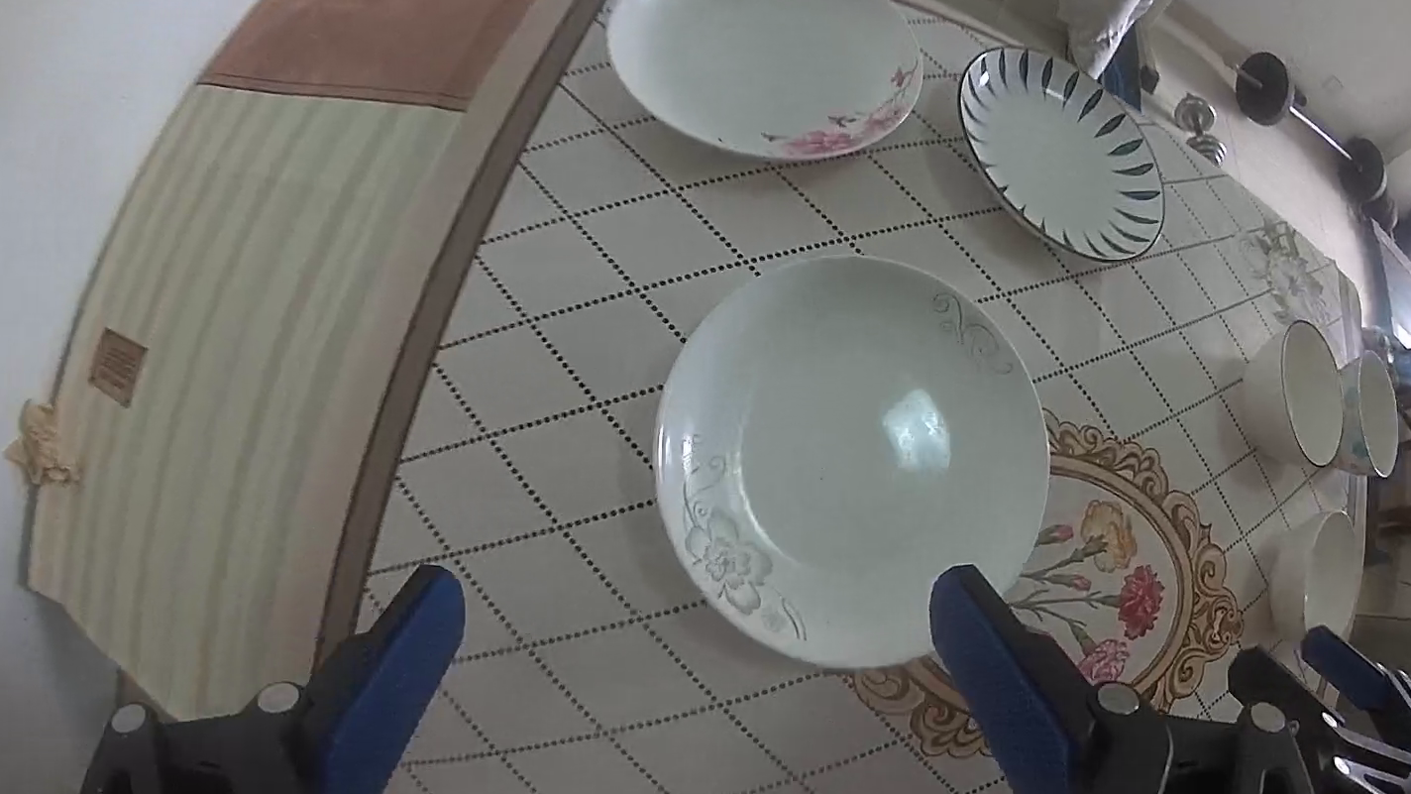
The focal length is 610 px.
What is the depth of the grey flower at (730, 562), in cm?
28.3
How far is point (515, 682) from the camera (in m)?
0.26
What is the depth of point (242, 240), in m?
0.30
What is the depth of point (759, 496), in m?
0.28
